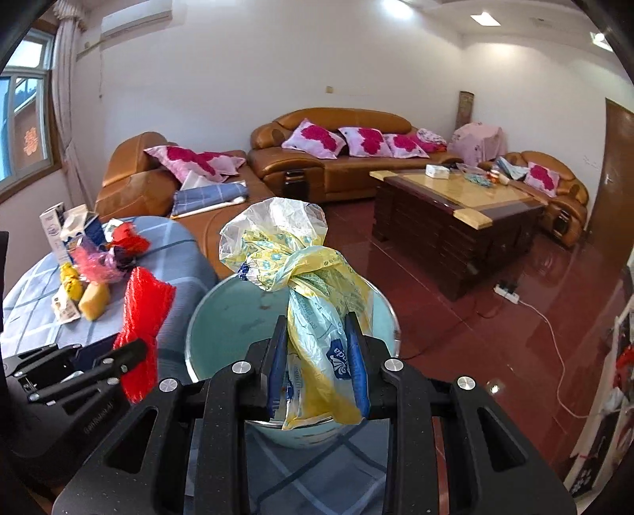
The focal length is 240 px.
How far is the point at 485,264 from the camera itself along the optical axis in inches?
41.39

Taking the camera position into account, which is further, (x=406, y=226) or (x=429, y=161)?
(x=429, y=161)

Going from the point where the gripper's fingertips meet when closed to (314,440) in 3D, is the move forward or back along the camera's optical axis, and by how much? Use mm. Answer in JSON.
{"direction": "forward", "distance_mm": 102}

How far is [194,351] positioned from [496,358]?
1.099 metres

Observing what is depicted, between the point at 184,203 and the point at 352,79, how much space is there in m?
2.585

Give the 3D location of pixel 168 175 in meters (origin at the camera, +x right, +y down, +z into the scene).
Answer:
(-0.856, -0.502, 1.201)

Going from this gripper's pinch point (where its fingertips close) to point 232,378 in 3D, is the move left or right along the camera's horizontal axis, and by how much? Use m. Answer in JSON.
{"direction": "left", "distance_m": 0.028}

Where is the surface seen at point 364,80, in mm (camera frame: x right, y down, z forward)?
(633, -2257, 2417)

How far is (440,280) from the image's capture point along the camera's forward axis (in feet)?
3.736

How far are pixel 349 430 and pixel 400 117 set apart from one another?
10.574ft

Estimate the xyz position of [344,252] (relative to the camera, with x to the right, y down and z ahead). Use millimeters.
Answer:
(186, -47, 1480)

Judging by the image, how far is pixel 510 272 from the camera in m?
1.208

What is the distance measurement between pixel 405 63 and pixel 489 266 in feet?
10.282

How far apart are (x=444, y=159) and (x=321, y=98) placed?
60.78 inches

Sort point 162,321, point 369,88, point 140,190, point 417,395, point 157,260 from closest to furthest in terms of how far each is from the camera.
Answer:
point 417,395 < point 162,321 < point 157,260 < point 140,190 < point 369,88

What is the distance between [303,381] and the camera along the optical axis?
10.2cm

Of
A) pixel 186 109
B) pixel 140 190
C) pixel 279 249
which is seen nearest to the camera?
pixel 279 249

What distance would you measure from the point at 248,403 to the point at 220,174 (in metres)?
1.796

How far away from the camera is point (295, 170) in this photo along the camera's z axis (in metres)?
1.747

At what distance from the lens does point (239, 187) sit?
1.111 m

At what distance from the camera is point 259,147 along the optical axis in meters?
2.129

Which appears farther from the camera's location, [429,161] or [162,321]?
[429,161]

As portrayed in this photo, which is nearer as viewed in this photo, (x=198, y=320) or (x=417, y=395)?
(x=417, y=395)

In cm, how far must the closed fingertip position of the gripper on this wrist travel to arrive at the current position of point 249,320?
23.6

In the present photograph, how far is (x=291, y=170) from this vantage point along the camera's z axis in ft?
5.712

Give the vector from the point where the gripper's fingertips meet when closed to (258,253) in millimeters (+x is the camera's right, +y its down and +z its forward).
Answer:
(-31, -40, 1)

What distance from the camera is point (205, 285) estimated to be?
29.6 cm
